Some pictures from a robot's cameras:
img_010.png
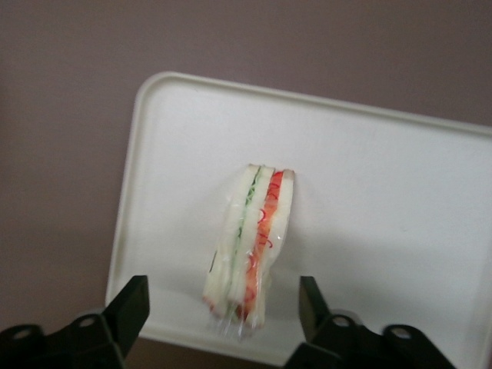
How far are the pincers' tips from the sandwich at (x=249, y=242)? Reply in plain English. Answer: The distance from the fingertips to the sandwich at (x=249, y=242) is 7.1 cm.
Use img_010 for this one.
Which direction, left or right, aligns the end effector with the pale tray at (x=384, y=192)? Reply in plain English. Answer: The pale tray at (x=384, y=192) is positioned to the gripper's right.
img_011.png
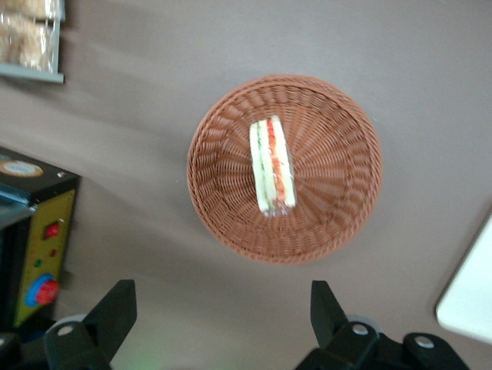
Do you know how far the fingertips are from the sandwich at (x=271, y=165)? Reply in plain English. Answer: Distance from the fingertips to the sandwich at (x=271, y=165): 26.2 cm.
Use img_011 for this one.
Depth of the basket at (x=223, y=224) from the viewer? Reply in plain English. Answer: Seen from the camera, the basket at (x=223, y=224) lies at a depth of 49.8 cm.
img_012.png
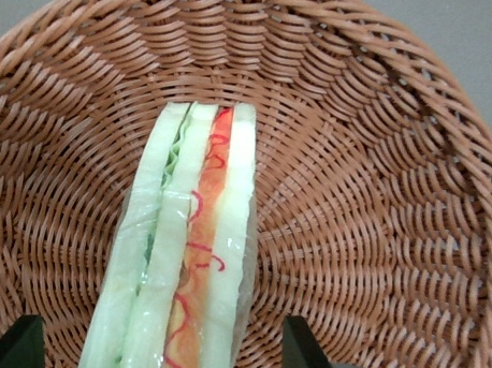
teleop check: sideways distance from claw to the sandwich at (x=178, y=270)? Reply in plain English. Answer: The sideways correction needed to align the end effector with the sandwich at (x=178, y=270) is 0.5 cm to the right.
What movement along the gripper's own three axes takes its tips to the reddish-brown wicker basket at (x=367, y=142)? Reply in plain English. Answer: I can touch the reddish-brown wicker basket at (x=367, y=142) with my fingertips by moving 10.3 cm to the right, 6.7 cm up and 7.0 cm forward.
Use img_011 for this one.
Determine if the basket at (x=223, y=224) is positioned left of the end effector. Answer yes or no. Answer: Yes.
